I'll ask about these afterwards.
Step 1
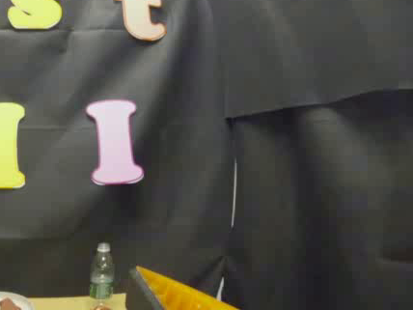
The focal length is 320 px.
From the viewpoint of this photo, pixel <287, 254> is 93 centimetres away.
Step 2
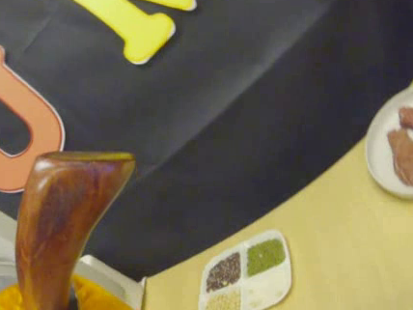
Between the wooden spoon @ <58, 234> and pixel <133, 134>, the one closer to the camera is the wooden spoon @ <58, 234>.
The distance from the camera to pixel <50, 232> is 8 centimetres.
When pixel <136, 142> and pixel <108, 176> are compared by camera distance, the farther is pixel <136, 142>.
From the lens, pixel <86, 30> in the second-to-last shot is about 97 centimetres away.
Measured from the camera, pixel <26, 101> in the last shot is 54 centimetres away.
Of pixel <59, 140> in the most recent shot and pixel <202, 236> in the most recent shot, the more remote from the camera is pixel <202, 236> in the most recent shot.
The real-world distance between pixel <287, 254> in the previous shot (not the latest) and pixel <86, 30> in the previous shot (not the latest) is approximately 109 centimetres.
